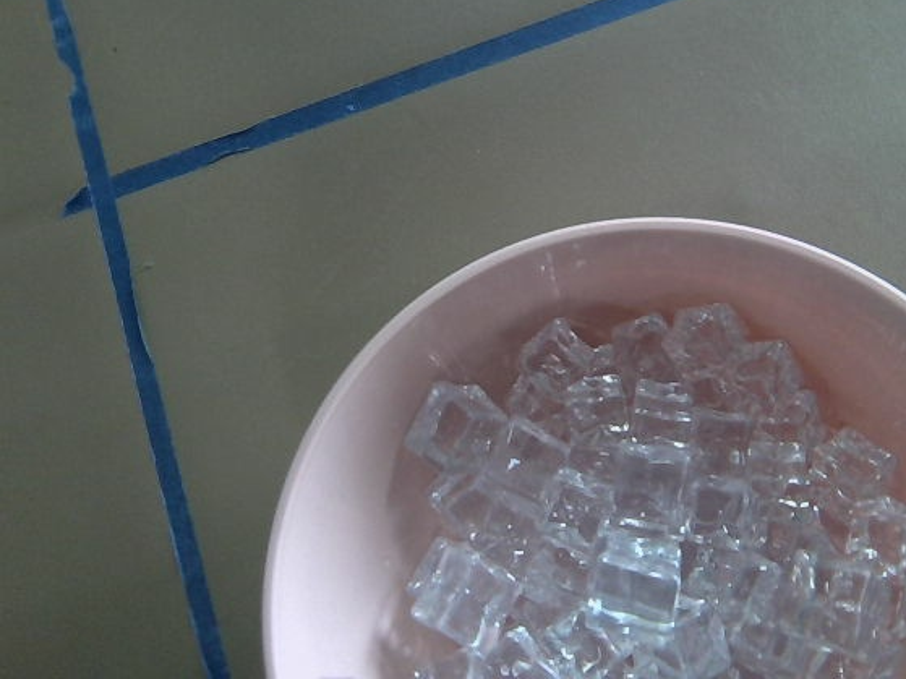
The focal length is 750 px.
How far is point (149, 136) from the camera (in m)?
0.319
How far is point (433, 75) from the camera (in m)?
0.305
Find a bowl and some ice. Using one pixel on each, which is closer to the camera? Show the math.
Bowl: at (892, 375), depth ≈ 20.6 cm
Ice: at (456, 427), depth ≈ 24.8 cm
Depths: 20.6 < 24.8
Closer to the camera: bowl
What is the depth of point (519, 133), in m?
0.298
